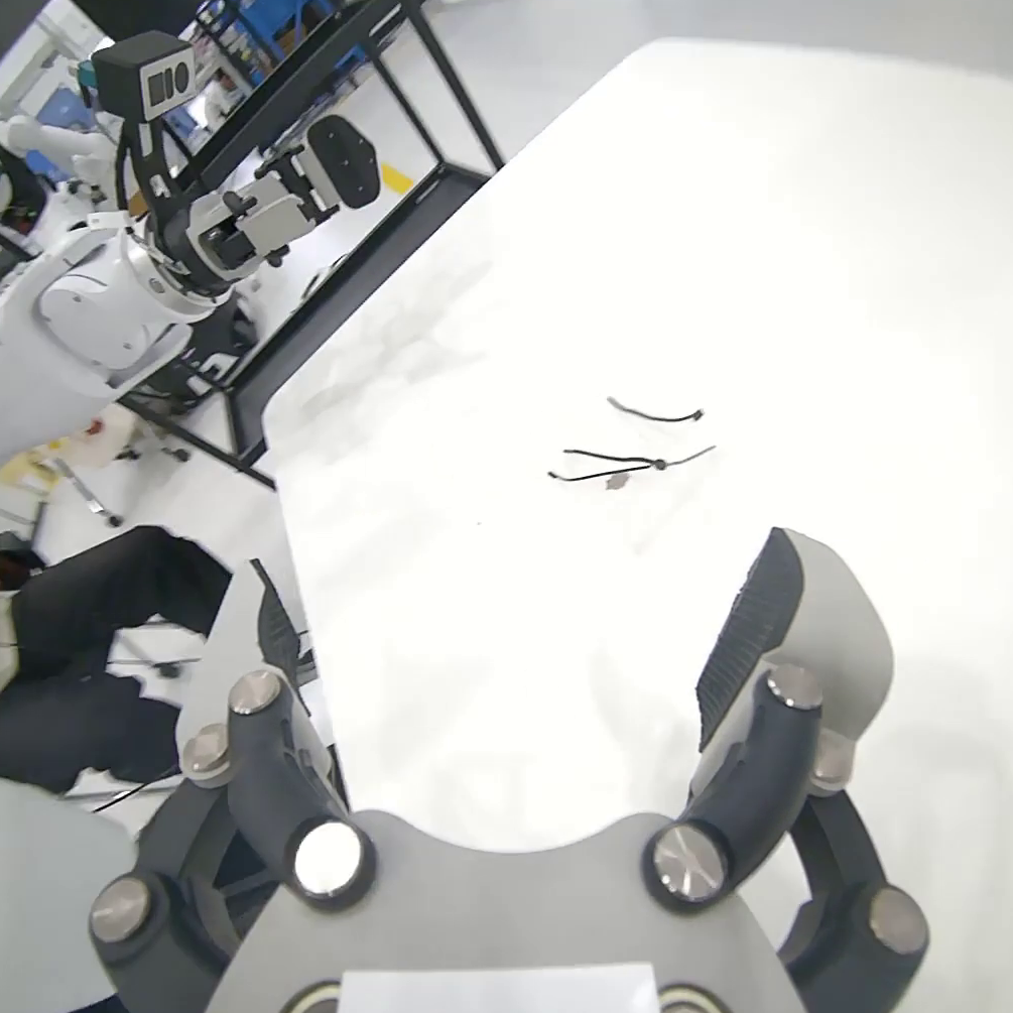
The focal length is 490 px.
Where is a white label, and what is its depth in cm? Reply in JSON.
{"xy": [611, 1002], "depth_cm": 4.8}
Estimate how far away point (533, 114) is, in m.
1.824
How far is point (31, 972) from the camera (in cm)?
27.1
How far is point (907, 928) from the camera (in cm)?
6.3
